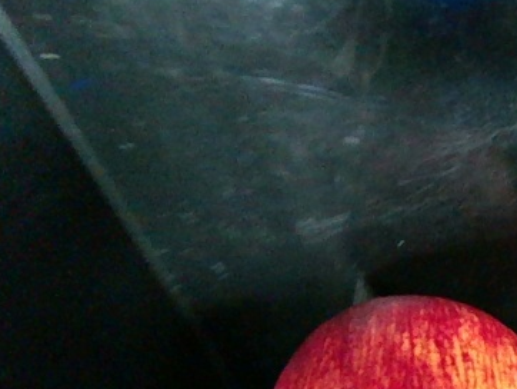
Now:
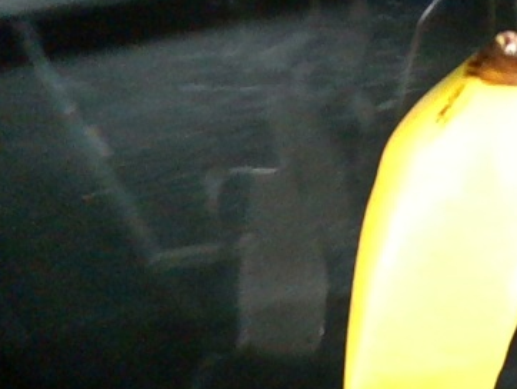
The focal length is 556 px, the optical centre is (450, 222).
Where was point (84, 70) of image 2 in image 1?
out of view
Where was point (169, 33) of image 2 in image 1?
out of view
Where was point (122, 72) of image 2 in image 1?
out of view
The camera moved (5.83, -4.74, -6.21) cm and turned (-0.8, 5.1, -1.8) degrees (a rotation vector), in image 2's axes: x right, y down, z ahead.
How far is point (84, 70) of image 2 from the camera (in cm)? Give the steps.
Same point in image 1: out of view, so can't triangulate
Estimated depth ~ 16.7 cm
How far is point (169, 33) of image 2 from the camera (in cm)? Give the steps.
Same point in image 1: out of view, so can't triangulate
Estimated depth ~ 16.2 cm
